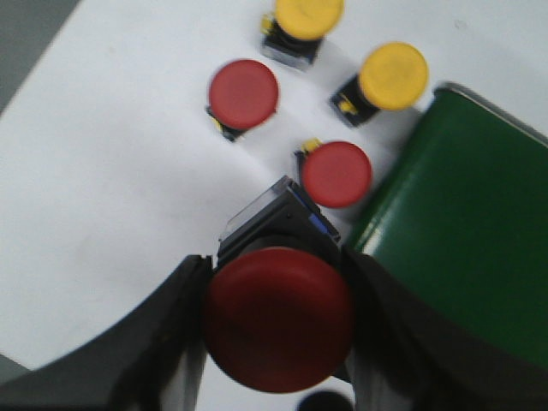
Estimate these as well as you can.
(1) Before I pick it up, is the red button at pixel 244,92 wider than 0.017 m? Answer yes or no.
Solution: Yes
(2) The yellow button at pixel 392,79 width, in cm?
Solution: 3.8 cm
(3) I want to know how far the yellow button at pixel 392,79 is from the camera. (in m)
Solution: 0.228 m
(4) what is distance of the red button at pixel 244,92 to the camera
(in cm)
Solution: 22.2 cm
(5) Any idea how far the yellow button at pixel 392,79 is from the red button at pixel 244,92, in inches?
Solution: 3.2 in
